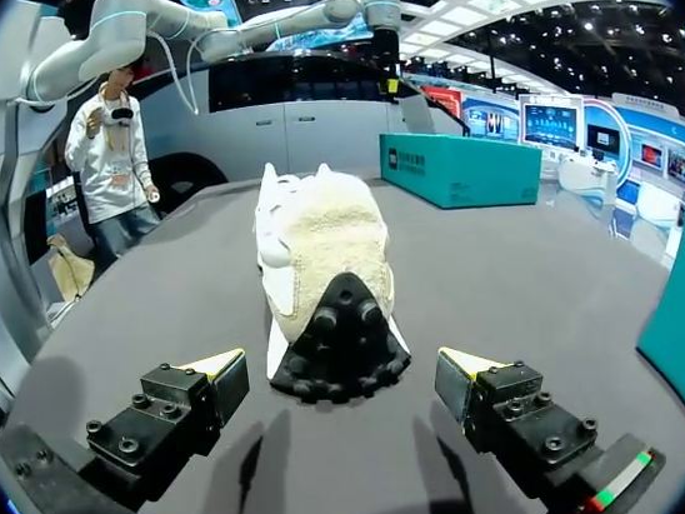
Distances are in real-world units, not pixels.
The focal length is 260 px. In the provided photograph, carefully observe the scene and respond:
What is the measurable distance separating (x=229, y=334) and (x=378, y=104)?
2.809 metres

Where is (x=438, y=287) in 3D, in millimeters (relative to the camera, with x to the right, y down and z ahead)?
(94, 29, 247)

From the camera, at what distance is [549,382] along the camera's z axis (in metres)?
0.125

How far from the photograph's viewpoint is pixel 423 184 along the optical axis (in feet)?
1.762

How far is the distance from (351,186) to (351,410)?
0.397 feet

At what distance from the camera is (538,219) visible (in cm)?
42.1

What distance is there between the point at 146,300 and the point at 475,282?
1.185ft

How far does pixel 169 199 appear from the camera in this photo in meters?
2.244

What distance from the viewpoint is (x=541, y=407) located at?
0.160 ft

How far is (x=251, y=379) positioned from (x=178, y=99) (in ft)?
9.392

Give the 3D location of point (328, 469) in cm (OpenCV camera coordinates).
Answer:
(-0.7, 10.6, 10.1)

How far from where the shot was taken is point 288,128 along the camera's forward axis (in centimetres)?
230.7

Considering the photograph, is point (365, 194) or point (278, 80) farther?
point (278, 80)

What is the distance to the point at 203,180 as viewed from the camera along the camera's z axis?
7.495 ft

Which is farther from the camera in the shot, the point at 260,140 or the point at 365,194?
the point at 260,140

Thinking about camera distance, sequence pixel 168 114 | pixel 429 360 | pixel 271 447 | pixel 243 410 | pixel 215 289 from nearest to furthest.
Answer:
pixel 271 447, pixel 243 410, pixel 429 360, pixel 215 289, pixel 168 114

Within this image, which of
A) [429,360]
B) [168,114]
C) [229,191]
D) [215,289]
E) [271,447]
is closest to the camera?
[271,447]

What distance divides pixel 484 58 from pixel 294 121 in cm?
577.1

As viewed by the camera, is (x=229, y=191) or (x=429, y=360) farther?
(x=229, y=191)

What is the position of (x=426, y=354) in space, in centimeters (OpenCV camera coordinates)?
(5.9, 6.8, 17.1)

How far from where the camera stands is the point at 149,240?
42.4 cm

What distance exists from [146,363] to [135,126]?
5.316 ft

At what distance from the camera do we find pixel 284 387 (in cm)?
14.4
